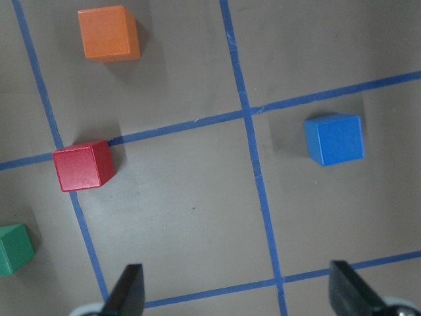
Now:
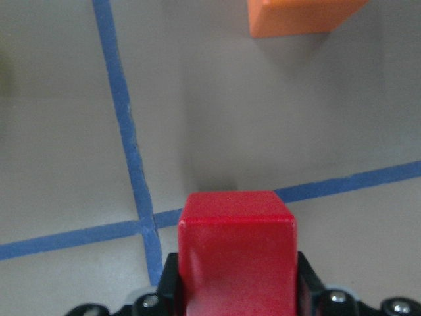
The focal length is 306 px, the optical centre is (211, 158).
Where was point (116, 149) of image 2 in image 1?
[43, 117]
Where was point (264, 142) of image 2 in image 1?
[113, 113]
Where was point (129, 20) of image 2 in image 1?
[44, 55]
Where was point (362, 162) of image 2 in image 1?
[161, 122]
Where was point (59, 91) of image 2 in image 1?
[14, 90]
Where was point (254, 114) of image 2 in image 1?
[108, 99]
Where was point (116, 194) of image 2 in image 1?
[45, 139]
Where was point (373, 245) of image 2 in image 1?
[171, 163]
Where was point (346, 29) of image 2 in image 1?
[147, 57]
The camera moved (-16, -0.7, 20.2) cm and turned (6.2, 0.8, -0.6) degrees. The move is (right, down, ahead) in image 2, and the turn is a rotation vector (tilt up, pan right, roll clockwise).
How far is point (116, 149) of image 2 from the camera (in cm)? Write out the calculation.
Match in image 1: (43, 117)
Lens distortion: small
Corrected for the turn = (43, 117) rotated by (-6.2, -0.8, 0.6) degrees = (39, 148)
Parallax in x = 39 - 116 = -77 px
Pixels from centre = 39 - 211 = -172 px
Depth = (focal length * move right - pixels from centre * move ahead) / parallax = (306 * (-16) - (-172) * 20.2) / (-77) = (-4896 - (-3474.4)) / (-77) = -1421.6 / (-77) = 18.5 cm
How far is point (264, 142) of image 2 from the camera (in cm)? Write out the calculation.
Match in image 1: (113, 113)
Lens distortion: small
Corrected for the turn = (113, 113) rotated by (-6.2, -0.8, 0.6) degrees = (110, 145)
Parallax in x = 110 - 264 = -154 px
Pixels from centre = 110 - 211 = -101 px
Depth = (focal length * move right - pixels from centre * move ahead) / parallax = (306 * (-16) - (-101) * 20.2) / (-154) = (-4896 - (-2040.2)) / (-154) = -2855.8 / (-154) = 18.5 cm
